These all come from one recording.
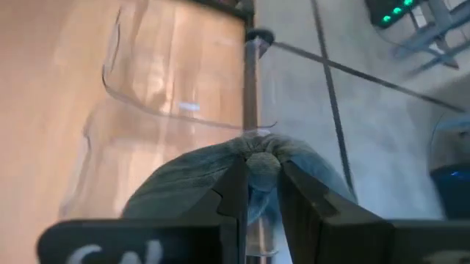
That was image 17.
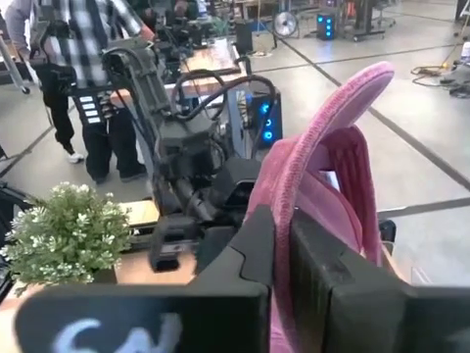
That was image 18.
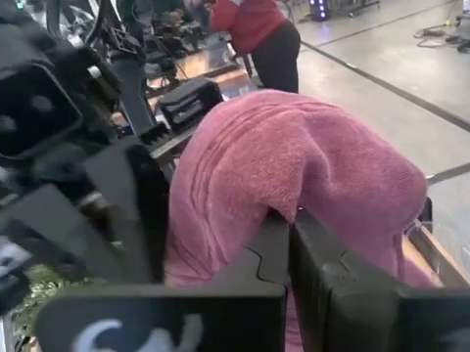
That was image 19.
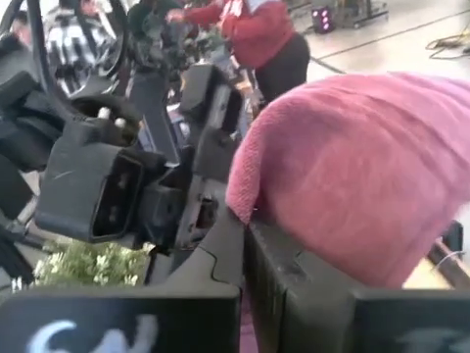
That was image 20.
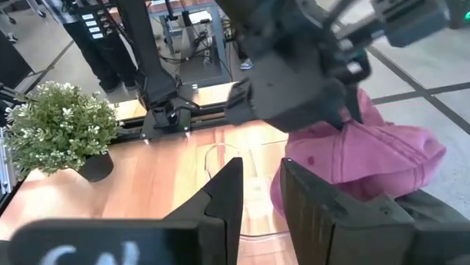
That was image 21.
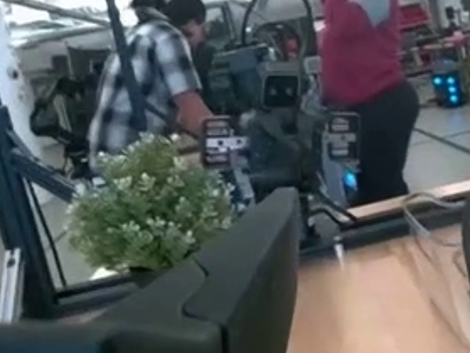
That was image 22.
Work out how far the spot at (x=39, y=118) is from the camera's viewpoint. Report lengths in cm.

Somewhere near 225.7 centimeters.

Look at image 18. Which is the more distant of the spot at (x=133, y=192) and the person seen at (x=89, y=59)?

That's the spot at (x=133, y=192).

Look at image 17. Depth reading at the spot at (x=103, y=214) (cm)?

Depth: 32.4 centimeters.

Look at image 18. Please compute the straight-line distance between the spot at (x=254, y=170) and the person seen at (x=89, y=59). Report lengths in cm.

198.6 centimeters

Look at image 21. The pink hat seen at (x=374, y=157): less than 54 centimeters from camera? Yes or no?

yes

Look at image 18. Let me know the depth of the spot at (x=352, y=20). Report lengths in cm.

Approximately 559.7 centimeters.

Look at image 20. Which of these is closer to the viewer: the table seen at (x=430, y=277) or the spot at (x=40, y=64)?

The spot at (x=40, y=64), I think.

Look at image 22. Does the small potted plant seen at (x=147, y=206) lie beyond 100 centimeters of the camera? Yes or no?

no

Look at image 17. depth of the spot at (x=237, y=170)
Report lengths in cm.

It's 8.6 centimeters away.

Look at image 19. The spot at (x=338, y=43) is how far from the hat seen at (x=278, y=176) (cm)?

roughly 552.1 centimeters

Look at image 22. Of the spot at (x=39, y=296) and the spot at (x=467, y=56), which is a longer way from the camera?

The more distant is the spot at (x=467, y=56).

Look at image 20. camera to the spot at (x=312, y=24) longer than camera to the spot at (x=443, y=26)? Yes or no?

yes

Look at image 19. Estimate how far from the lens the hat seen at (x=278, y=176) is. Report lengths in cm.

Roughly 9.3 centimeters from the viewpoint.

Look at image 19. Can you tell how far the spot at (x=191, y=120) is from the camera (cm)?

The depth is 20.1 centimeters.

